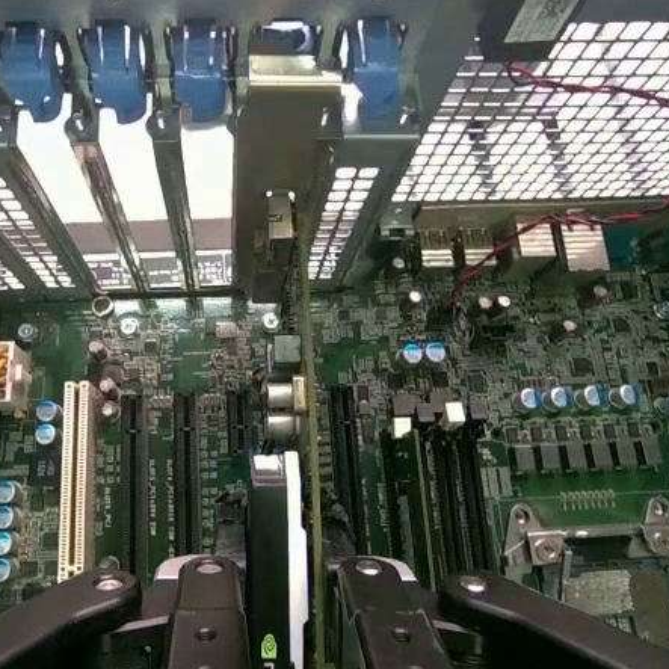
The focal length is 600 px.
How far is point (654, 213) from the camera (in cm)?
23.9
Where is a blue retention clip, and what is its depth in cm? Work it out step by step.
Pixel: (117, 62)
Edges: (91, 76), (143, 66)
Apparent span = √((143 − 91)² + (76 − 66)²) = 53 px
True span ≈ 1.2 cm
Distance from the camera = focal length × true span ÷ apparent span = 600 × 1.2 ÷ 53 = 13.6 cm
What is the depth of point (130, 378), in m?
0.239
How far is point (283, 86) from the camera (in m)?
0.127
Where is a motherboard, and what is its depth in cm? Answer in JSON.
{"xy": [523, 364], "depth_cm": 24.6}
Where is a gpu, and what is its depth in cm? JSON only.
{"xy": [280, 577], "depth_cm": 11.3}
